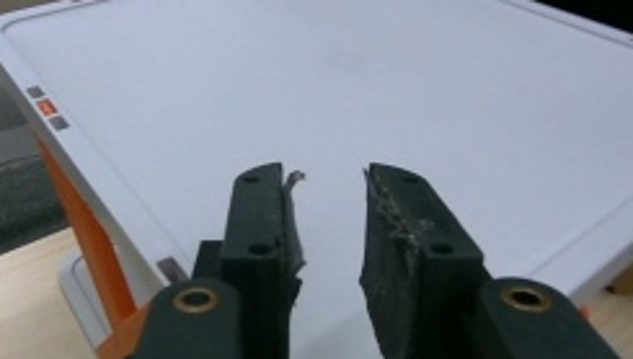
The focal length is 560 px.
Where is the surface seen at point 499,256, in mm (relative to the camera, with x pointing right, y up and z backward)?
(47, -20, -149)

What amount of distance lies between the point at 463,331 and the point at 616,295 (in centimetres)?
34.4

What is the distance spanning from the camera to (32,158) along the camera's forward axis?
4.777ft

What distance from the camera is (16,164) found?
143.9 centimetres

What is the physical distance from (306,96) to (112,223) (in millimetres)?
90

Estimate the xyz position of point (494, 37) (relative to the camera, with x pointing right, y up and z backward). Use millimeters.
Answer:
(80, 65, -258)

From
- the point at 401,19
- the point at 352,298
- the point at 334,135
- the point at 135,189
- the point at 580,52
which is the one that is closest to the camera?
the point at 352,298

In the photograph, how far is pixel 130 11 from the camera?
0.879ft

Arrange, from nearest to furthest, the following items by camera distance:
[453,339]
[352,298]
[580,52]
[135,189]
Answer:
[453,339]
[352,298]
[135,189]
[580,52]

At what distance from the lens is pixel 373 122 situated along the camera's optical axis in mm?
200

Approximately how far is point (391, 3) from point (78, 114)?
16.7 cm

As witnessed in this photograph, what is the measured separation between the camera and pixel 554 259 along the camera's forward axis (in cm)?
14.8

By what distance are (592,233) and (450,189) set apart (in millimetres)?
39

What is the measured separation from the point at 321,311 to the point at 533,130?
0.369 feet

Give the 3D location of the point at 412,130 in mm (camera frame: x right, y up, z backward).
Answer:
(33, 17, -197)

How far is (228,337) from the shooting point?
0.207 ft

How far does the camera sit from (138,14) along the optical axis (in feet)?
0.868

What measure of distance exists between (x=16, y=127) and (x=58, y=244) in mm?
1393

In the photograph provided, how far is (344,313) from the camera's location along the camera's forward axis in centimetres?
13.1

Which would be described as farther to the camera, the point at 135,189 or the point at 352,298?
the point at 135,189

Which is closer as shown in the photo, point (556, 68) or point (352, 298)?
point (352, 298)

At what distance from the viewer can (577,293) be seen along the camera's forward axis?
0.434 feet

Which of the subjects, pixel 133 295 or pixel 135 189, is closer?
pixel 135 189
